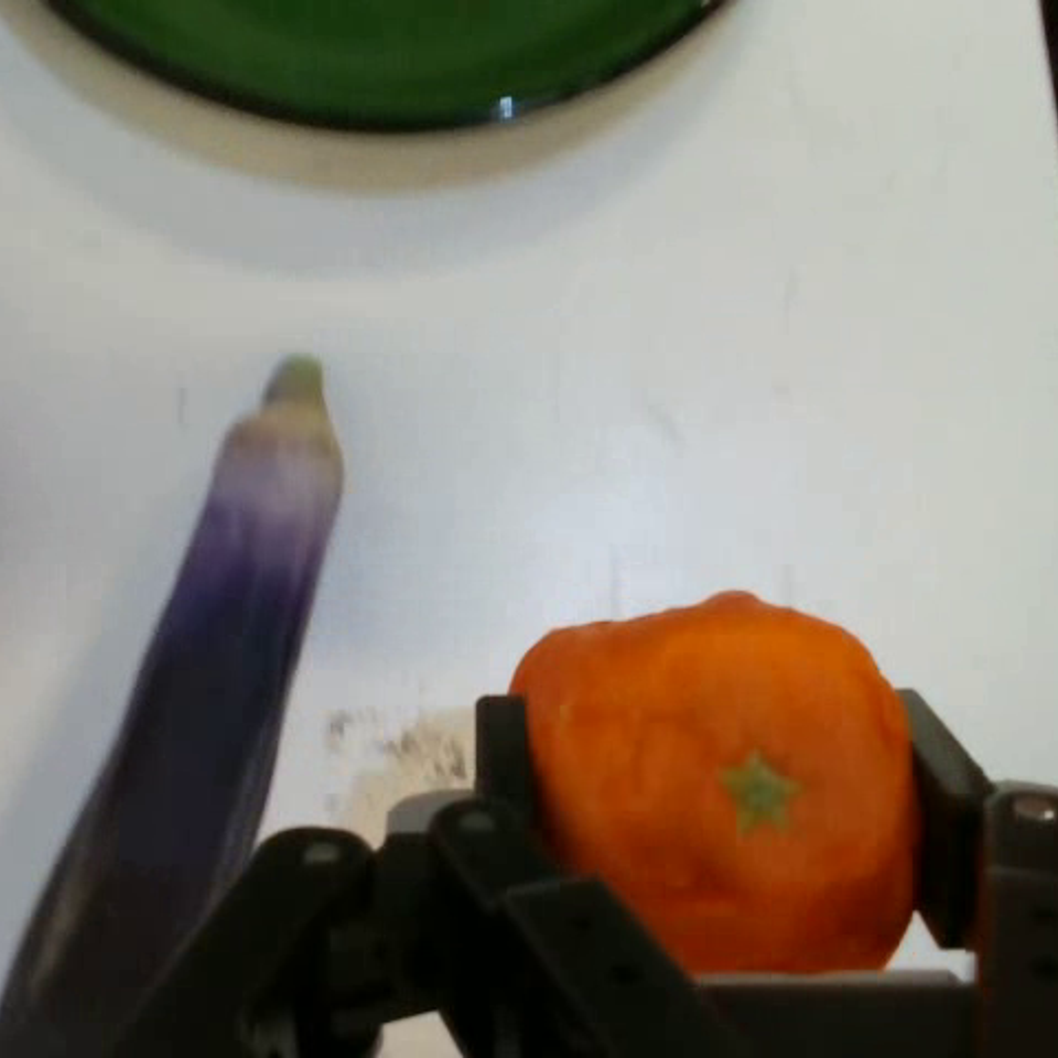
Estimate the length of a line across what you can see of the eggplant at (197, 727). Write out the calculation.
Physical size: about 3.3 cm
Endpoints: (131, 700), (274, 758)
Size in pixels = sqrt((274 - 131)^2 + (758 - 700)^2) = 154 px
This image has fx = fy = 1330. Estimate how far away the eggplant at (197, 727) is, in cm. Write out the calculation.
Distance = focal length * physical size / size in pixels = 1330 * 3.3 / 154 = 28.5 cm
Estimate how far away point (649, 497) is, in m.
0.329
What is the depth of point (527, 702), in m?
0.173
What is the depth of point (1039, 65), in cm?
35.0
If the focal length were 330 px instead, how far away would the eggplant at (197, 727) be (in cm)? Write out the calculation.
Distance = focal length * physical size / size in pixels = 330 * 3.3 / 154 = 7.1 cm
